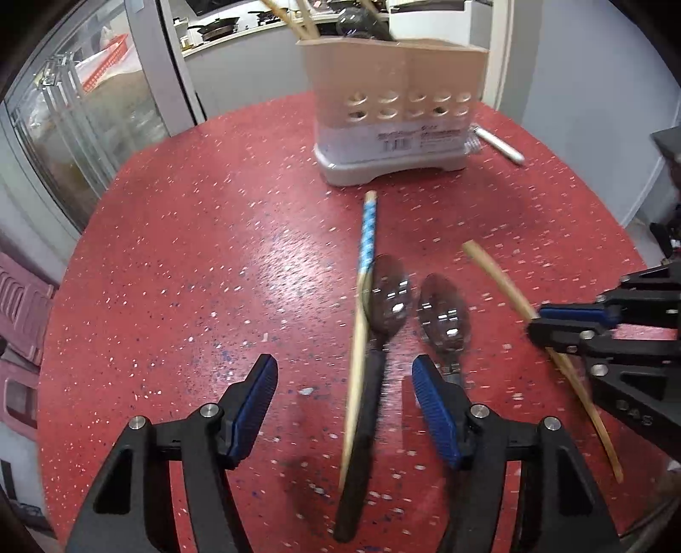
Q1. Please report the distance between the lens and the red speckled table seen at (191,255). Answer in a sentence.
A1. The red speckled table seen at (191,255) sits 20 cm from the camera.

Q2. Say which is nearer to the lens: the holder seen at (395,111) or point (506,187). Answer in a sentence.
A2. For the holder seen at (395,111) versus point (506,187), closer to the camera is the holder seen at (395,111).

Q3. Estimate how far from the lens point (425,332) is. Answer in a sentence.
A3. The camera is separated from point (425,332) by 14 cm.

